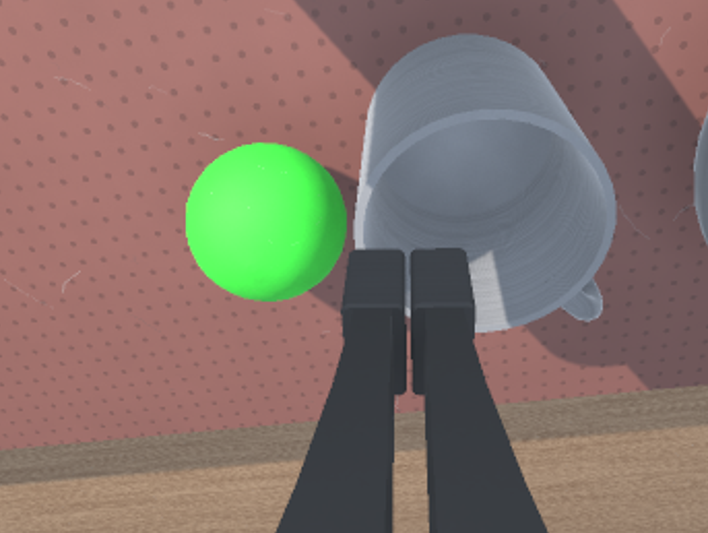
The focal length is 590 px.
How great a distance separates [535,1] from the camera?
22.6cm

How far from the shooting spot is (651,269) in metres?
0.294

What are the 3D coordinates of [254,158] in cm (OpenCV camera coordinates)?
(-3.8, -4.2, 23.0)

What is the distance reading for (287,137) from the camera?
26.6 cm

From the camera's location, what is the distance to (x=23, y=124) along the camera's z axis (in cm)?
27.2

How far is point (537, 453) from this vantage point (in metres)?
1.352

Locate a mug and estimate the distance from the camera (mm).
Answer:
(486, 180), 267 mm

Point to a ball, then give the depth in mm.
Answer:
(265, 222), 220 mm

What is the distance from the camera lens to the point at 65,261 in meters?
0.314

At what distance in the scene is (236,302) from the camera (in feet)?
1.061

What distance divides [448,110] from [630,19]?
0.112 metres

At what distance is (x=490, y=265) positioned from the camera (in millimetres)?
241

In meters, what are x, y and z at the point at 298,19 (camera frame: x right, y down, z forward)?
(-0.022, -0.099, 0.237)

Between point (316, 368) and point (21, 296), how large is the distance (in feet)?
0.539
